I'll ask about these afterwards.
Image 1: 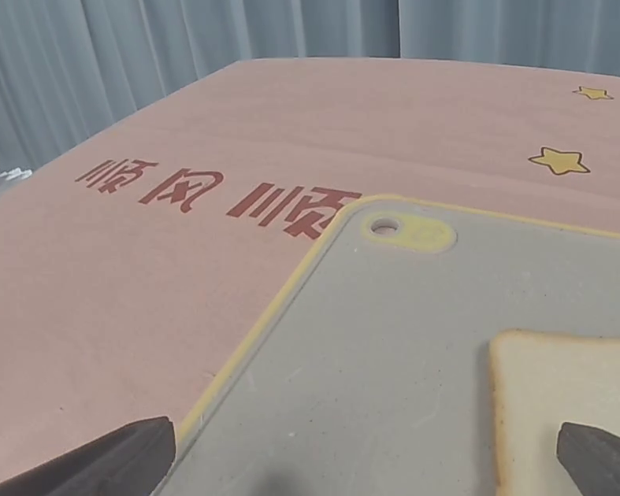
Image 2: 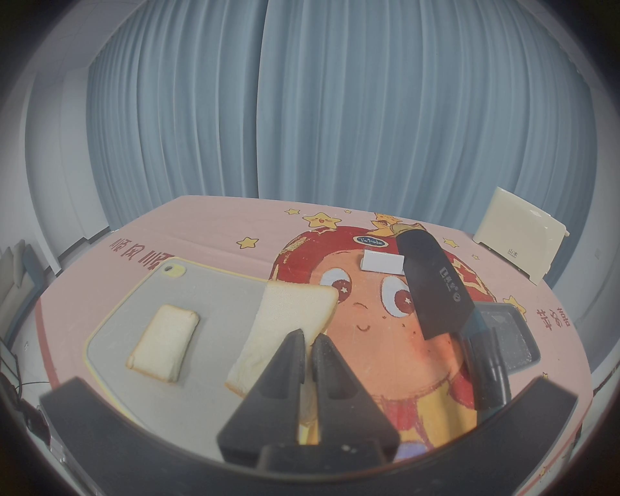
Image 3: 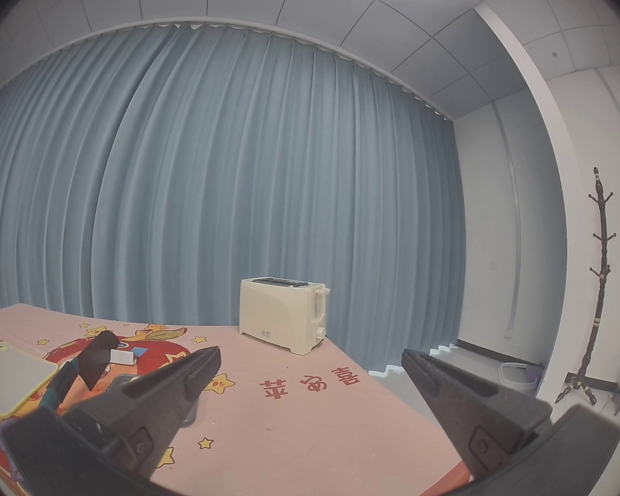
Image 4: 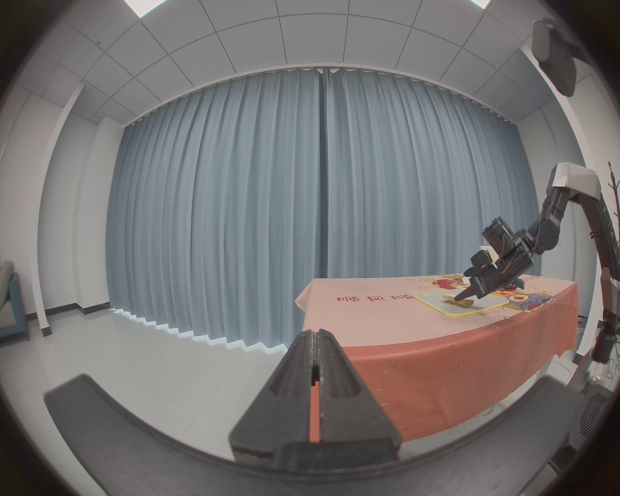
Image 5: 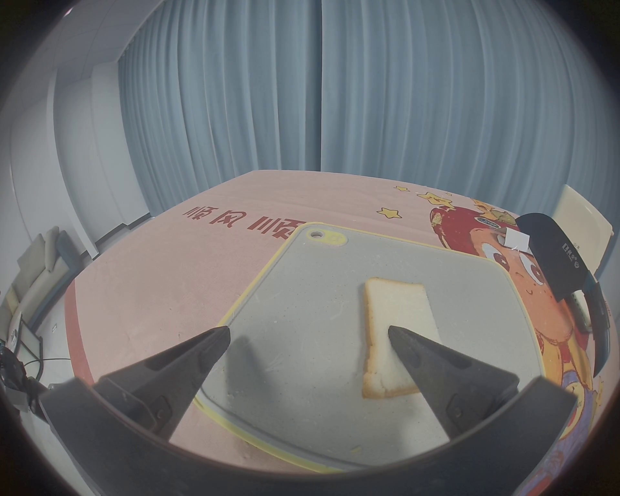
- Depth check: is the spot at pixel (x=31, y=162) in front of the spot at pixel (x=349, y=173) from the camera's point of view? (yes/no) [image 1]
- No
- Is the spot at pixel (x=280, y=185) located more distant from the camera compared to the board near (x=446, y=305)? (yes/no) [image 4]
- Yes
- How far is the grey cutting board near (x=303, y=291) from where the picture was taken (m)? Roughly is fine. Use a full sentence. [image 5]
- Relative to the camera, the grey cutting board near (x=303, y=291) sits at a depth of 0.12 m.
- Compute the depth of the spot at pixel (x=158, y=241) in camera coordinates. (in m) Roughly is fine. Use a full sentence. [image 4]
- The spot at pixel (x=158, y=241) lies at roughly 1.35 m from the camera.
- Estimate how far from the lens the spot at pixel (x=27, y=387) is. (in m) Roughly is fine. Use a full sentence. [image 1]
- The image puts the spot at pixel (x=27, y=387) at a depth of 0.15 m.
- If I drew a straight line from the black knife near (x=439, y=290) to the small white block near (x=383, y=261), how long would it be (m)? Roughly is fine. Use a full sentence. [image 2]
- Going straight from the black knife near (x=439, y=290) to the small white block near (x=383, y=261) covers 0.09 m.
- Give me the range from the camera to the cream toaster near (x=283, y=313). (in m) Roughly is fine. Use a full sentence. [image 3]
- Along the camera's viewing axis, the cream toaster near (x=283, y=313) is 0.44 m out.
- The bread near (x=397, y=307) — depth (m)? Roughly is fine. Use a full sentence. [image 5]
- The bread near (x=397, y=307) has a depth from the camera of 0.10 m.
